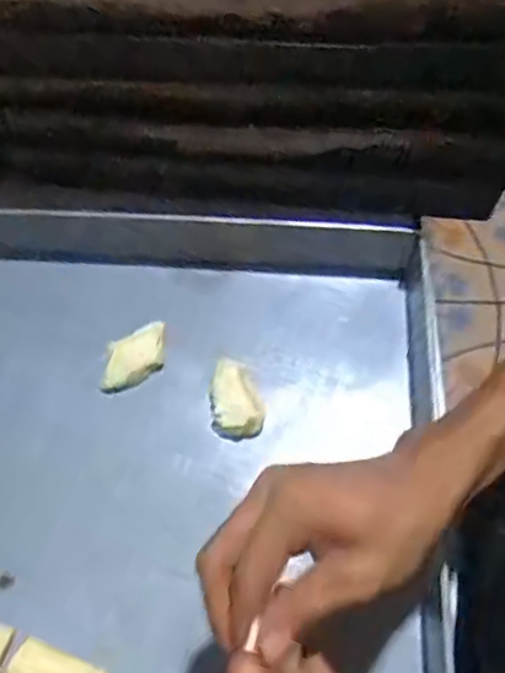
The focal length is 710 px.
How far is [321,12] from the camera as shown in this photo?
43.5 cm

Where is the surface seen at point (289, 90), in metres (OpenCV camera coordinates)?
(0.028, -0.188, 0.523)

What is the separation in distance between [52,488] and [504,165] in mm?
432

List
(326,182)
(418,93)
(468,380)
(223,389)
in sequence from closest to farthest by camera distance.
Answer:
1. (418,93)
2. (223,389)
3. (326,182)
4. (468,380)

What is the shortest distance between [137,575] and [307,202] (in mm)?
340

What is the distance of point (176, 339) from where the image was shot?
586 mm

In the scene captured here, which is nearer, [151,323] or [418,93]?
[418,93]

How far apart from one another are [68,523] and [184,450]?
99 mm

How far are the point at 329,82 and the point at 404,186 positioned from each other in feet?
0.431

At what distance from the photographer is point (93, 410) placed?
1.847 ft

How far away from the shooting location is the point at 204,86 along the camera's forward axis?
1.726ft

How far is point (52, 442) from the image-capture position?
54.8 centimetres

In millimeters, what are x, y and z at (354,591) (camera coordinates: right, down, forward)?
(44, 110, 332)

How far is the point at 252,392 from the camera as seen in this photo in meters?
0.565

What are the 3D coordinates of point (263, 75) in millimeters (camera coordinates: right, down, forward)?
(8, -194, 509)

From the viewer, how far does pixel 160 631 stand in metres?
0.509

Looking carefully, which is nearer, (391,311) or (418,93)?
(418,93)

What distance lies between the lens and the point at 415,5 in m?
0.422

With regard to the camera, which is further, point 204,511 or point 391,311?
point 391,311

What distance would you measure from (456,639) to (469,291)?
1208 mm

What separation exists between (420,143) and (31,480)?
0.396 meters

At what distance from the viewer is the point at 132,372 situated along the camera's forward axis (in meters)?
0.572

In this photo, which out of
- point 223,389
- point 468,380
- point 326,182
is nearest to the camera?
point 223,389
